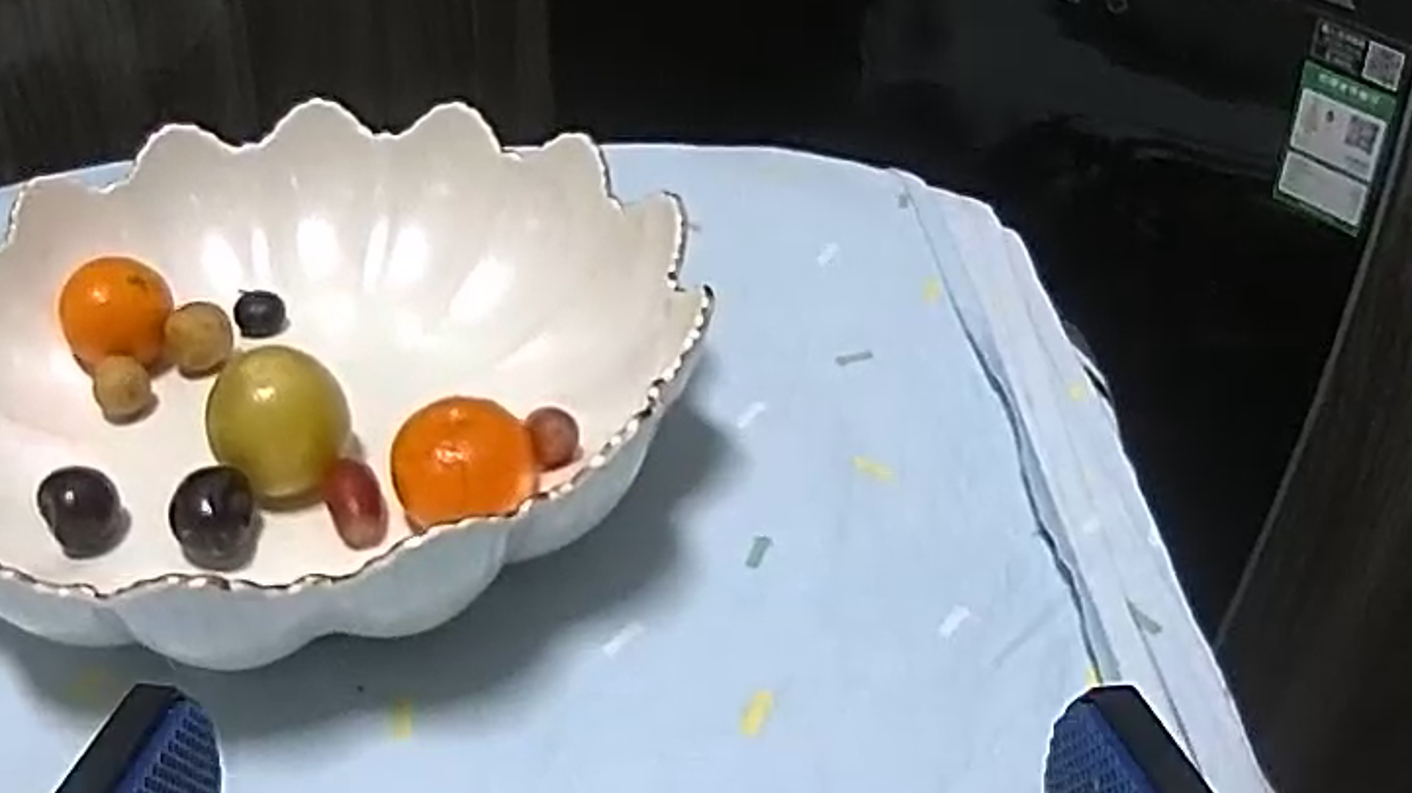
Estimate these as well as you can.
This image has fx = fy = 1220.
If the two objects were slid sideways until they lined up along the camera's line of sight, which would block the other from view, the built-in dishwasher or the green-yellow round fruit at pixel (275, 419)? the green-yellow round fruit
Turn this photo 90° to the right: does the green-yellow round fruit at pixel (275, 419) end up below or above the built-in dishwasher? above
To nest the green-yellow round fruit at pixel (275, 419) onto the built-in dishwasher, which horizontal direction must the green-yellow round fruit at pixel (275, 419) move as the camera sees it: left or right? right
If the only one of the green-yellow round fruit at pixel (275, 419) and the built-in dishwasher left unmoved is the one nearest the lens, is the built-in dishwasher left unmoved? no
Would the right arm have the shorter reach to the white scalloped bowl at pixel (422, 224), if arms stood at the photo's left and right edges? no
